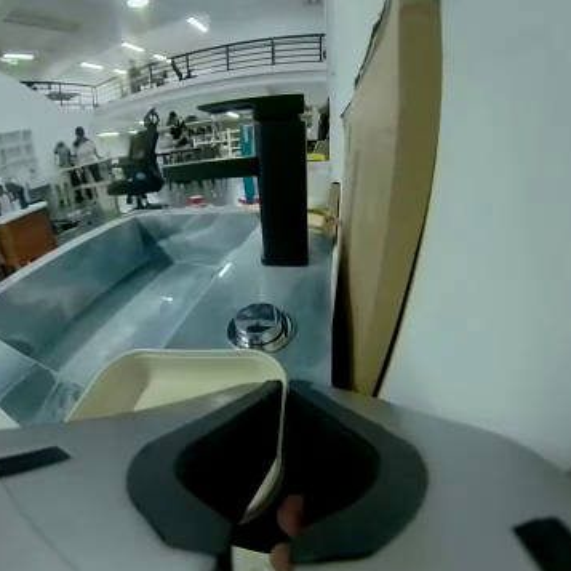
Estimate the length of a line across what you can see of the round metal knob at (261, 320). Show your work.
Real size ≈ 3.7 cm
Opposite edges: (258, 349), (264, 303)
Apparent size = sqrt((264 - 258)^2 + (349 - 303)^2) = 46 px
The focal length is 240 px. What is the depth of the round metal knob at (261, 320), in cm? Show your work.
Depth = focal length * real size / apparent size = 240 * 3.7 / 46 = 19.3 cm
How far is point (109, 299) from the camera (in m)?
0.420
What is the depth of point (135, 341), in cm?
33.2
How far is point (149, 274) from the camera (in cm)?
51.4
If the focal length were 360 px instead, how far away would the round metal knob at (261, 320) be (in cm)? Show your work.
Depth = focal length * real size / apparent size = 360 * 3.7 / 46 = 29.0 cm
